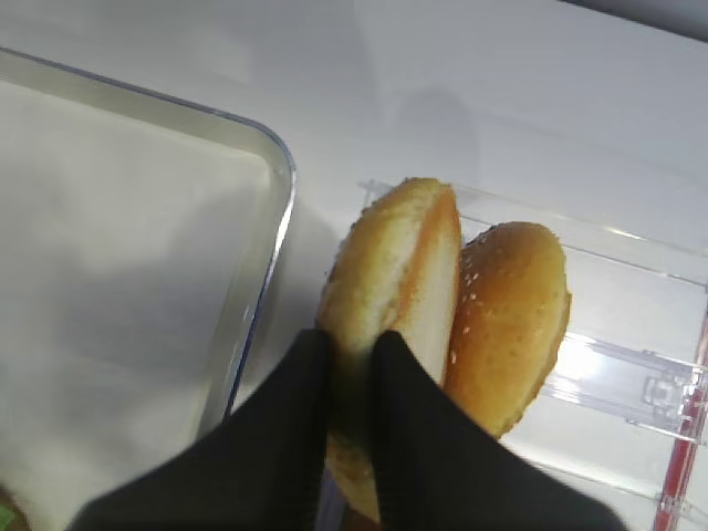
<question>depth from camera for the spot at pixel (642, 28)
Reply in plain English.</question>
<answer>It's roughly 295 mm from the lens.</answer>
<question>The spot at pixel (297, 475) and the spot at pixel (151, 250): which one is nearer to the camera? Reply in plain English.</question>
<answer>Going with the spot at pixel (297, 475).</answer>
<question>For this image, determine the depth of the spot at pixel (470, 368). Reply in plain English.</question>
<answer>165 mm from the camera.</answer>
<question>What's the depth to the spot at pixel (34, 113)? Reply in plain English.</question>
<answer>Its depth is about 278 mm.</answer>
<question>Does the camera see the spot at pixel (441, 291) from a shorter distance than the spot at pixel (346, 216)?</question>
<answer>Yep.</answer>
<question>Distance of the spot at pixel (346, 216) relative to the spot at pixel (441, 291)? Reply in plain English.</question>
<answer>145 mm or so.</answer>
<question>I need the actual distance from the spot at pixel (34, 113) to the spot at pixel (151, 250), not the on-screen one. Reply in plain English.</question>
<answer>~92 mm</answer>
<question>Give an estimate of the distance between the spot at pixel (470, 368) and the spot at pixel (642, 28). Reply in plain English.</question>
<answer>Estimated: 236 mm.</answer>
